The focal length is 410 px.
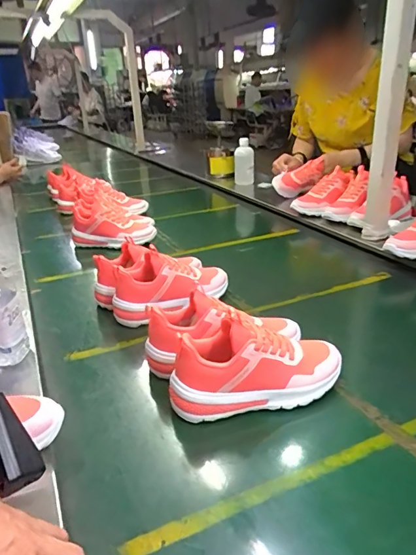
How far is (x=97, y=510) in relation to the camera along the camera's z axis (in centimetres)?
42.8

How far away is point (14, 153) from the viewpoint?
251.0 cm

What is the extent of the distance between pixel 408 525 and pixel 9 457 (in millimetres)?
368

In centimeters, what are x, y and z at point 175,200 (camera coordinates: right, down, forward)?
(-16.3, -38.7, 209.1)

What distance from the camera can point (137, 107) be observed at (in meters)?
2.59

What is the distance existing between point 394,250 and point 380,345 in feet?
0.76

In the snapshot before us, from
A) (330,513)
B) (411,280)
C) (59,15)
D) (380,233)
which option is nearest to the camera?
(330,513)

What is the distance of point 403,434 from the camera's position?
1.625 feet

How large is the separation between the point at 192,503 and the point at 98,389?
23.4cm

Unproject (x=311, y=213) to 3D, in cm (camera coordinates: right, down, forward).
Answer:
(29.4, -18.2, 118.4)

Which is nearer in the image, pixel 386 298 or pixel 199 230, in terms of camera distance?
pixel 386 298

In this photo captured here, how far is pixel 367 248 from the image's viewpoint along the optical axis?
3.317ft

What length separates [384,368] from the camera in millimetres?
954

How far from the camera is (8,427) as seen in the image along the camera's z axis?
30.7 centimetres

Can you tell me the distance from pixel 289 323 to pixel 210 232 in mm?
1450

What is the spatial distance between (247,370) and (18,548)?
319 mm

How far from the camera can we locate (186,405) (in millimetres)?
525

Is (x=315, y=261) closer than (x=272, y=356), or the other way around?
(x=272, y=356)

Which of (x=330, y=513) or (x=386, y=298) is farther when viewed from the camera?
(x=386, y=298)

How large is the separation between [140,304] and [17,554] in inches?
19.69

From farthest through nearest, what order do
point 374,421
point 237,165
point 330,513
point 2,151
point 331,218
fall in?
point 2,151 → point 237,165 → point 331,218 → point 374,421 → point 330,513

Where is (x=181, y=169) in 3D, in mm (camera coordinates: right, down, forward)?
(-129, -526, 2016)

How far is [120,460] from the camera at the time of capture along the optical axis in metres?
0.49
